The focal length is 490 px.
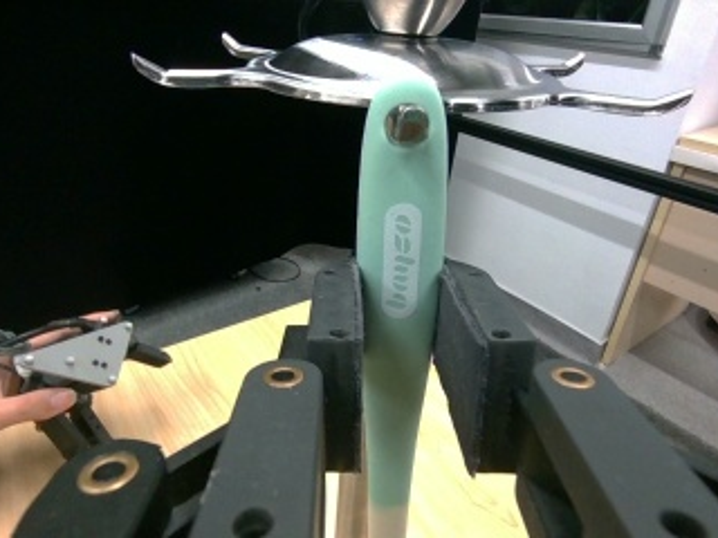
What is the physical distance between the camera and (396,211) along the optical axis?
92 millimetres

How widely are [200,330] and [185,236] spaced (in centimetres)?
30.9

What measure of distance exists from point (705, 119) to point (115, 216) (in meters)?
1.634

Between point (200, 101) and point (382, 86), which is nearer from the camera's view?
point (382, 86)

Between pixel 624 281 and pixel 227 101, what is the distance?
129.2 centimetres

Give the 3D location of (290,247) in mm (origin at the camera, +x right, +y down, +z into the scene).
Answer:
(-265, -83, 1886)

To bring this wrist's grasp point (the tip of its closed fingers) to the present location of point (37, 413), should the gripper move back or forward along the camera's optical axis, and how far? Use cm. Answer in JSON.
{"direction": "forward", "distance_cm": 25.9}

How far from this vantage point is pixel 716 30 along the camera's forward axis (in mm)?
1097

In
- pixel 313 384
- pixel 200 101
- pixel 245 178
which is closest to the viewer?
pixel 313 384

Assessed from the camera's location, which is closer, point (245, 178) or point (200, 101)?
point (200, 101)

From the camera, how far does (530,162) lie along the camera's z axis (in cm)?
158.2

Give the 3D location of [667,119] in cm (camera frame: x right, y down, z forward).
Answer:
(77.8, -37.7, 122.6)

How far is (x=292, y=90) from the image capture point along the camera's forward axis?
0.370 ft

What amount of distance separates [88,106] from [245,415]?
1406 mm

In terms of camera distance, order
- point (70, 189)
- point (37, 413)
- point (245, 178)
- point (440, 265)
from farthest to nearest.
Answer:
point (245, 178)
point (70, 189)
point (37, 413)
point (440, 265)

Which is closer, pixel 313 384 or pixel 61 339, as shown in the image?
pixel 313 384

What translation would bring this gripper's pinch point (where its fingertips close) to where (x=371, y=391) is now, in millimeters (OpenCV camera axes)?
(-5, 22, 2)

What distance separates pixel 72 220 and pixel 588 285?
5.010ft

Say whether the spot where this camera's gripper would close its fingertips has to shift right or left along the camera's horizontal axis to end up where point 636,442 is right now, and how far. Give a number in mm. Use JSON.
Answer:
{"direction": "right", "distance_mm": 24}

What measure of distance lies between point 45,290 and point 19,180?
1.071 feet

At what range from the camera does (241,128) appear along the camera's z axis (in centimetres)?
152.1

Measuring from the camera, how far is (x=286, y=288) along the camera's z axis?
1834 mm

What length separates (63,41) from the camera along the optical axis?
1.123 m

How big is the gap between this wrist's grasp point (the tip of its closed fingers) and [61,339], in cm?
36.3

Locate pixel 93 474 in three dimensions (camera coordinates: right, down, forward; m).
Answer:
(-0.030, 0.023, 0.054)

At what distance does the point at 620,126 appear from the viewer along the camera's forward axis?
132.0 cm

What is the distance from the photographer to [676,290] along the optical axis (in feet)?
4.390
